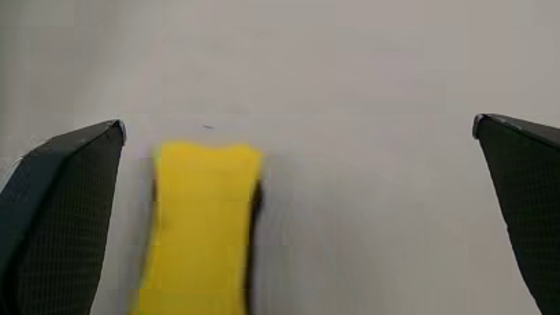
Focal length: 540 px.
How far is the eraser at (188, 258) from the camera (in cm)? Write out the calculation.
Physical size ≈ 3.2 cm
Opposite edges: (144, 256), (252, 262)
Apparent size = √((252 - 144)² + (262 - 256)²) = 108 px
Distance from the camera = focal length × physical size / apparent size = 540 × 3.2 / 108 = 16.0 cm
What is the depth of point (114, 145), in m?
0.100
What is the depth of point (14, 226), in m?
0.064
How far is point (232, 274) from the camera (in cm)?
15.7
